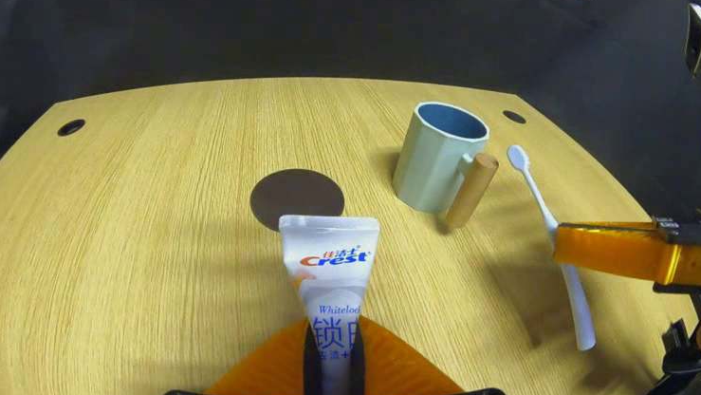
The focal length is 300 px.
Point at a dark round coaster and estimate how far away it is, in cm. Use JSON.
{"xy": [296, 191], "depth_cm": 32.6}
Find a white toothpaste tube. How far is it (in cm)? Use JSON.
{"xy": [329, 274], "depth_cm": 13.2}
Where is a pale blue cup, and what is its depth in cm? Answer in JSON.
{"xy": [422, 194], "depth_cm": 30.8}
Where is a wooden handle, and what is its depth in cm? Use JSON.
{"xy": [477, 179], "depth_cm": 24.1}
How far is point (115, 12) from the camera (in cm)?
32.2
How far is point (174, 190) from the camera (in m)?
0.309
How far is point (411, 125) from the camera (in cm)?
29.1
